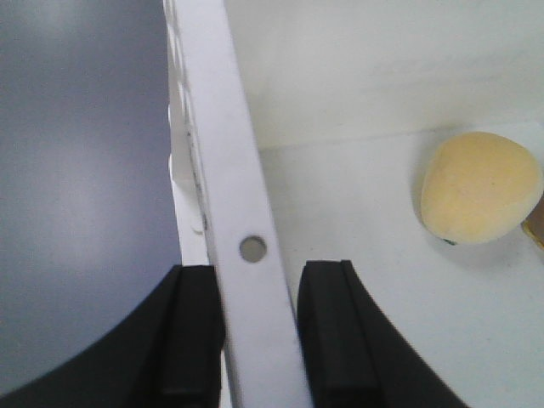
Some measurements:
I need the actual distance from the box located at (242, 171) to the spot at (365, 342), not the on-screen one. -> 0.045m
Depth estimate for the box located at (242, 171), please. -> 0.097m
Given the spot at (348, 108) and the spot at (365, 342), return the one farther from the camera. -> the spot at (348, 108)
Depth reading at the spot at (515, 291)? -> 0.335m
